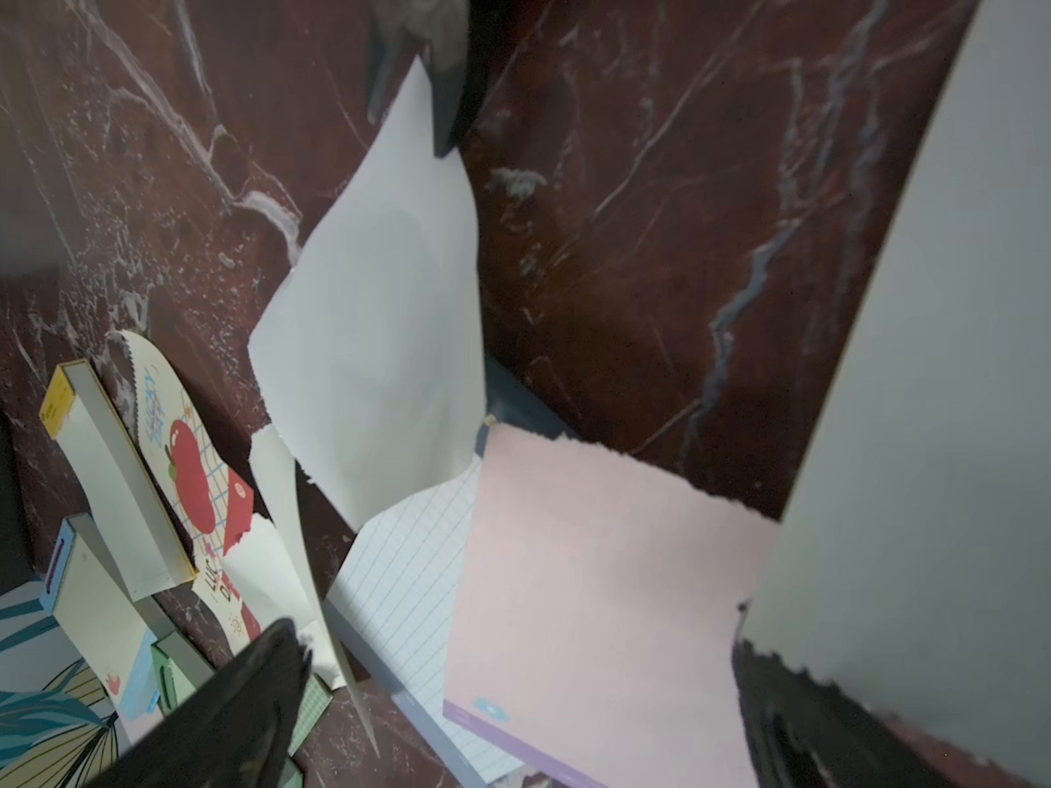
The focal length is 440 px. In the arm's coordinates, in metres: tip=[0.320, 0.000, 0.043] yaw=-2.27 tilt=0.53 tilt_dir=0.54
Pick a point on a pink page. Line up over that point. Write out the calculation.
Pink page: pixel (598, 579)
Going straight down, the gripper lands at: (567, 564)
Gap right in the picture ≈ 0.008 m
Gap up in the picture ≈ -0.001 m
Picture right, in the arm's axes = (cos(yaw), sin(yaw)) = (cos(-2.27), sin(-2.27)) = (-0.644, -0.765)
Picture up, in the arm's axes = (-sin(yaw), cos(yaw)) = (0.765, -0.644)
Move = gap right × picture right + gap up × picture up = 0.008 × (-0.644, -0.765) + (-0.001) × (0.765, -0.644) = (-0.006, -0.005) m
Target = tip + move = (0.320, 0.000) + (-0.006, -0.005) = (0.314, -0.005) m
Length of the move = √((-0.006)² + (-0.005)²) = 0.008 m
Lined up before moving (within 0.02 m)? 0.008 < 0.02, so yes
